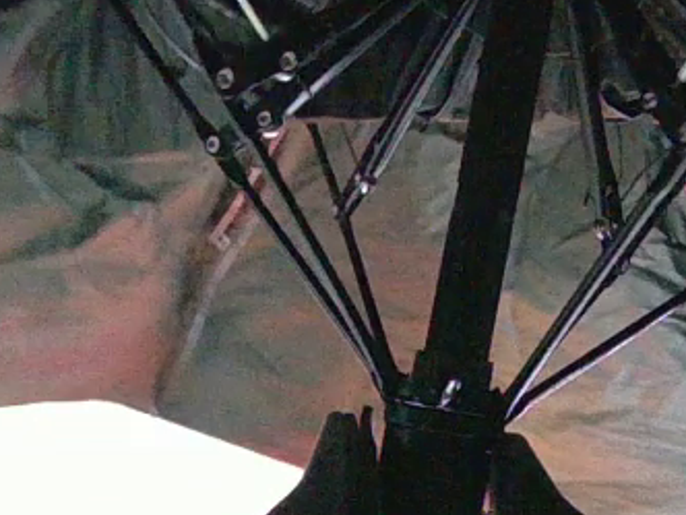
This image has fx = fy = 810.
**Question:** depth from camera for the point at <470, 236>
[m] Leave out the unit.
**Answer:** 0.151

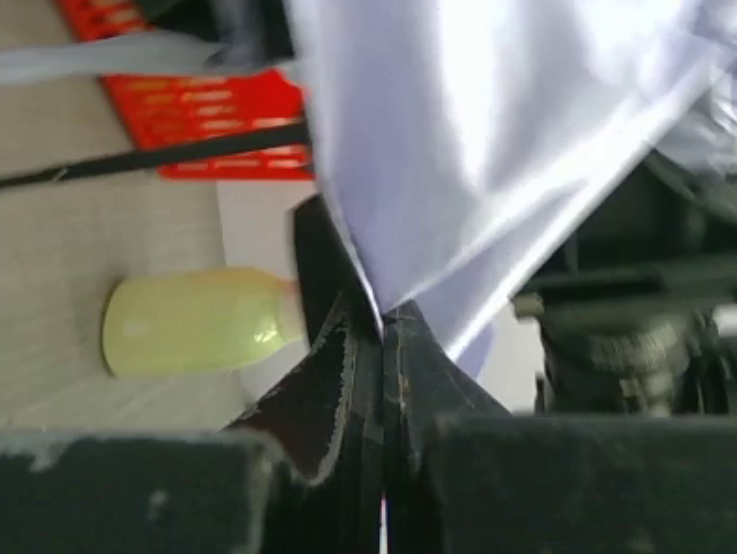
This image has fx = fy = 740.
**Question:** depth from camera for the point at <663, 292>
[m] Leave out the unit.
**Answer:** 0.237

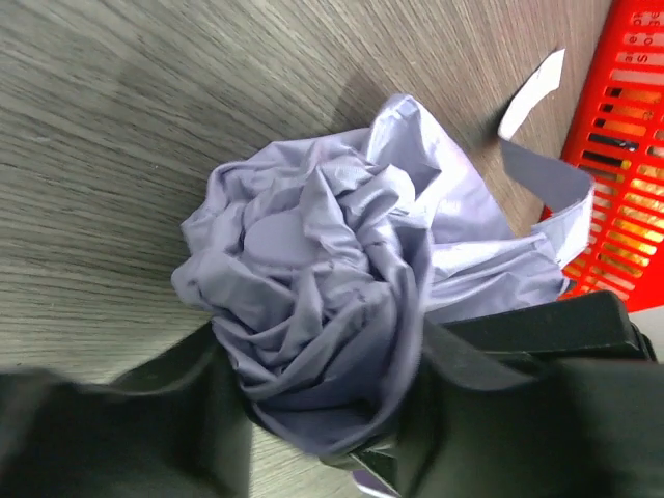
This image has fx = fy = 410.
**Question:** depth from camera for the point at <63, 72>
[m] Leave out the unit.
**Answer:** 0.086

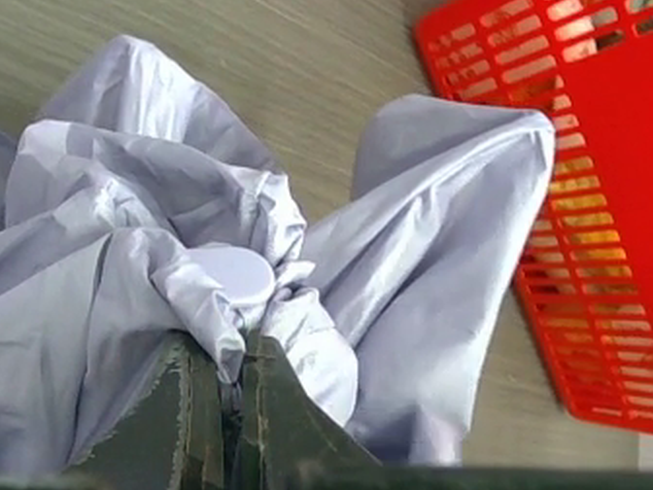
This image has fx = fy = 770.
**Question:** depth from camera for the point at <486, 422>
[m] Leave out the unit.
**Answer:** 0.623

